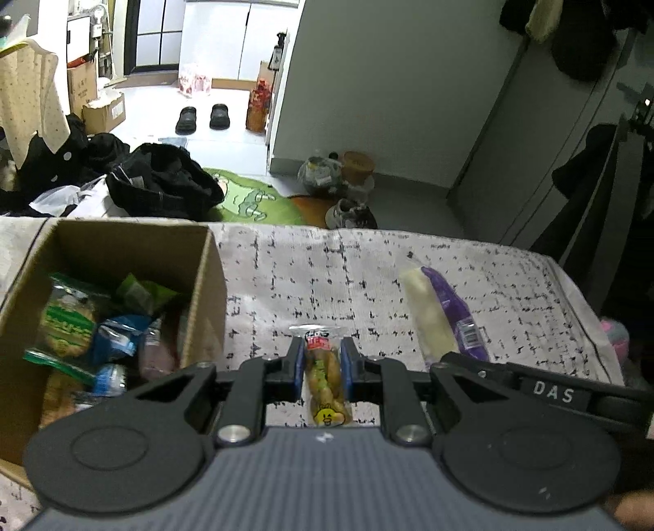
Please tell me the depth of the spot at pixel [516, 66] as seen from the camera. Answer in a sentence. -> By my estimate, the spot at pixel [516, 66] is 35.0 inches from the camera.
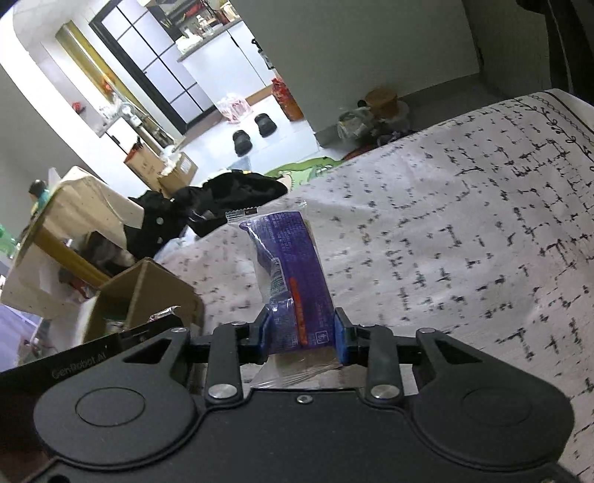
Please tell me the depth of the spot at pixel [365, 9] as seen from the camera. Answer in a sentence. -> By my estimate, the spot at pixel [365, 9] is 30.6 inches from the camera.
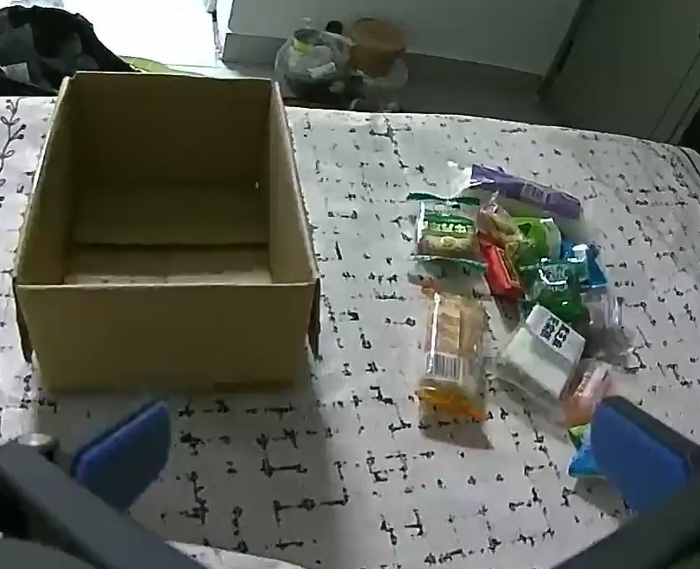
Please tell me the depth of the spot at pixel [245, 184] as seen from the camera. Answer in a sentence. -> By my estimate, the spot at pixel [245, 184] is 19.2 inches from the camera.
